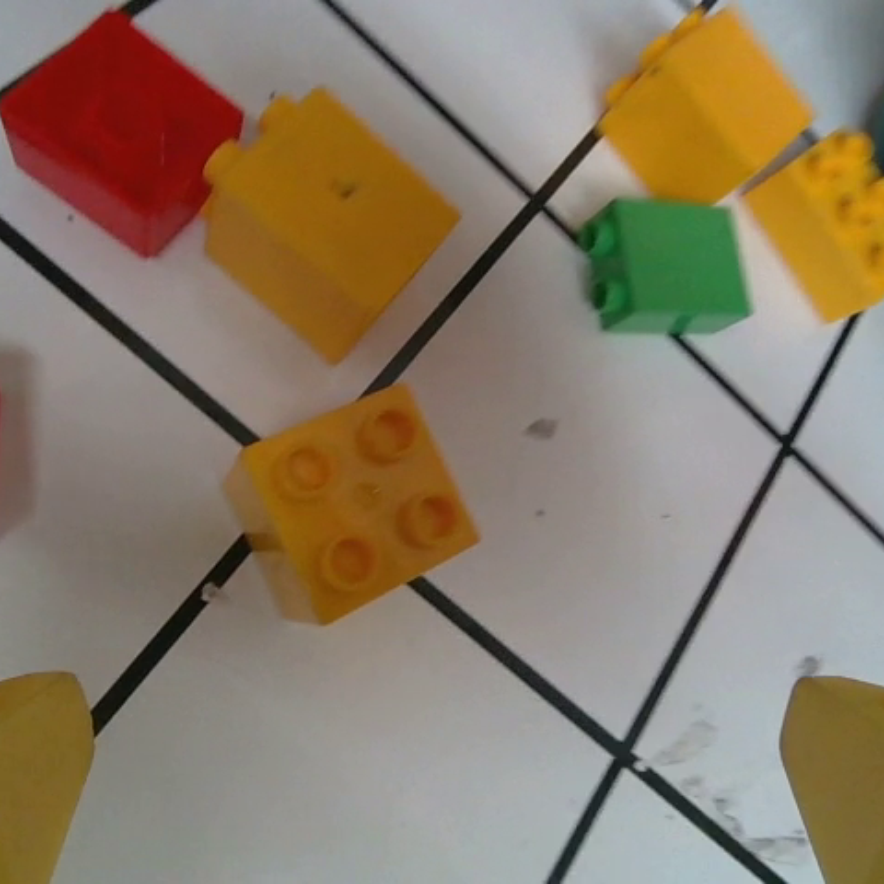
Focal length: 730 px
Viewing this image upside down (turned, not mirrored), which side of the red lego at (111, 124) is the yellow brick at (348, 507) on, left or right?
Left.
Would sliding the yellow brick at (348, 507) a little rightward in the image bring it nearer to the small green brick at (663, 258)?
Yes.
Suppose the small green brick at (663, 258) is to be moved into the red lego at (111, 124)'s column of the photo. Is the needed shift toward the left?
Yes.
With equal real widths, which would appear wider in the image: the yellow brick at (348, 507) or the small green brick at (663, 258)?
The yellow brick.
